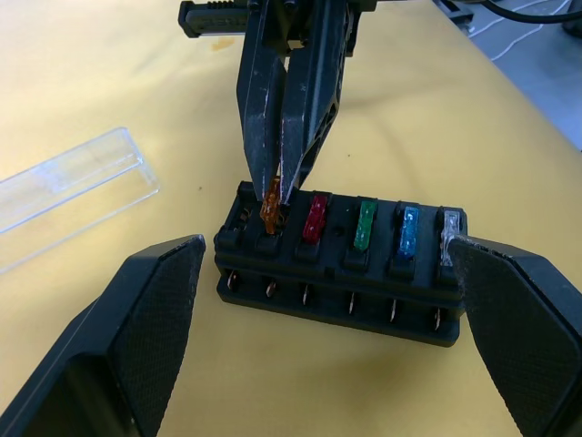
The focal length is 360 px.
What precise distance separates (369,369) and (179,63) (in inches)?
10.00

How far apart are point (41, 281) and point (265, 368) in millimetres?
118

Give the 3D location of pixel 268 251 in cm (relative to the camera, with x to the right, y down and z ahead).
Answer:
(-0.8, 1.2, 12.9)

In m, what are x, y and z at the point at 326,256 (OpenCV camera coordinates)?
(0.013, 0.014, 0.128)

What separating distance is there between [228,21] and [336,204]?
8.9 centimetres

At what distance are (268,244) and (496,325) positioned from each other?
76mm

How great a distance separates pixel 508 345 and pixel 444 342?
0.060 meters

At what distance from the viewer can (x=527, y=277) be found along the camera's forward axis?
0.069 m

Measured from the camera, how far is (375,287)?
123 millimetres

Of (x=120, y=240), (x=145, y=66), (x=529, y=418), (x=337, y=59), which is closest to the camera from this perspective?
(x=529, y=418)

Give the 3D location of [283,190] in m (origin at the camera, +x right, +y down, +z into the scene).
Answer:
(-0.003, -0.009, 0.124)

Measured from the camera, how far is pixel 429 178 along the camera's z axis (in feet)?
0.607

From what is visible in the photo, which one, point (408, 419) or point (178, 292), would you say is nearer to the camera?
point (178, 292)

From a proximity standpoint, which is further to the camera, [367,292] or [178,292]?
[367,292]

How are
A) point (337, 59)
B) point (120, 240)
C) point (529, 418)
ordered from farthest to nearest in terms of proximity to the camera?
point (120, 240) → point (337, 59) → point (529, 418)

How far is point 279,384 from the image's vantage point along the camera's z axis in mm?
132

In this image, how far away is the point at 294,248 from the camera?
13.0 centimetres

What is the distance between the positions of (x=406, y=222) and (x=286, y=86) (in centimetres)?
6.2

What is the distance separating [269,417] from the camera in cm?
12.3

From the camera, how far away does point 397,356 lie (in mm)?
135

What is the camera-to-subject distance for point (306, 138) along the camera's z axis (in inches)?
4.64

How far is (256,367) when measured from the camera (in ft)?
0.450

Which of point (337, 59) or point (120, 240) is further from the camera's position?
point (120, 240)
